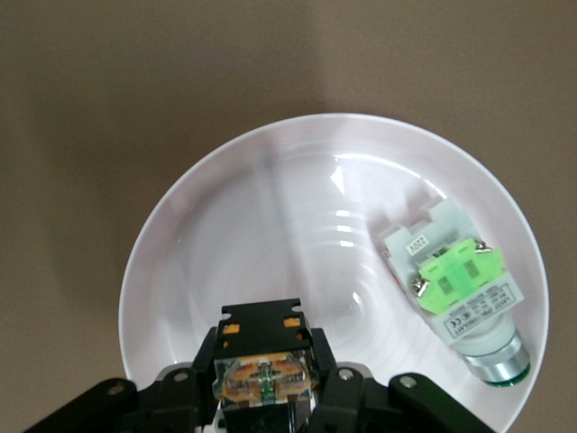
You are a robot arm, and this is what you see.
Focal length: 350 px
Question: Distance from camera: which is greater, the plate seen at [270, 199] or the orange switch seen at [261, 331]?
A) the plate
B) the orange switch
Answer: A

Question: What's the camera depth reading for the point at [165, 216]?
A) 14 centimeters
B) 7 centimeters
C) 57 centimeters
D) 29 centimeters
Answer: A

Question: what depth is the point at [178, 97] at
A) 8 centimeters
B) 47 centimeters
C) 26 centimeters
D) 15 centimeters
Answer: D

